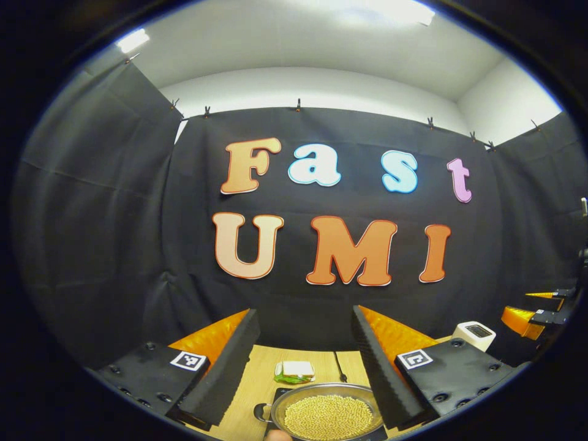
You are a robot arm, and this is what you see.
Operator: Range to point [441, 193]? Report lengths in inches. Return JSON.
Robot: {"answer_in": 24.2}
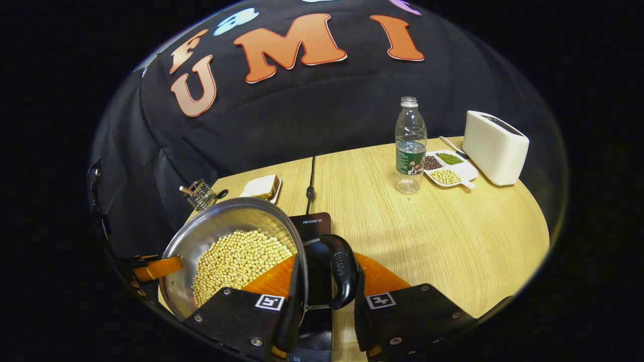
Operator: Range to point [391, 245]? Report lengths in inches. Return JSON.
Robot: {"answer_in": 8.5}
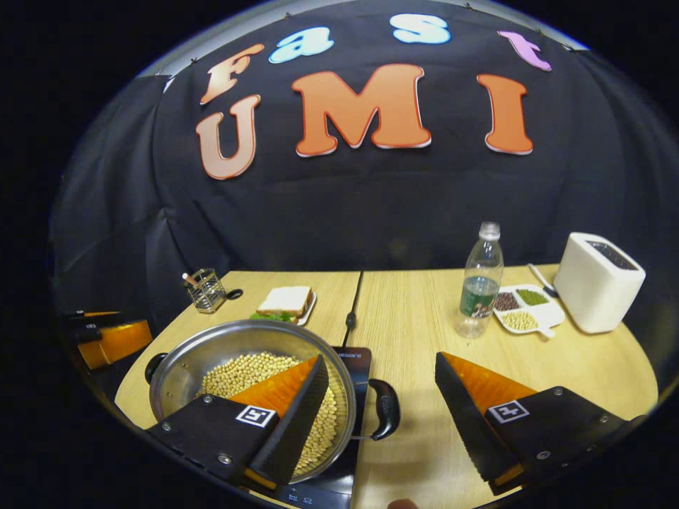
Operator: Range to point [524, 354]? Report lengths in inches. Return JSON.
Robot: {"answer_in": 8.8}
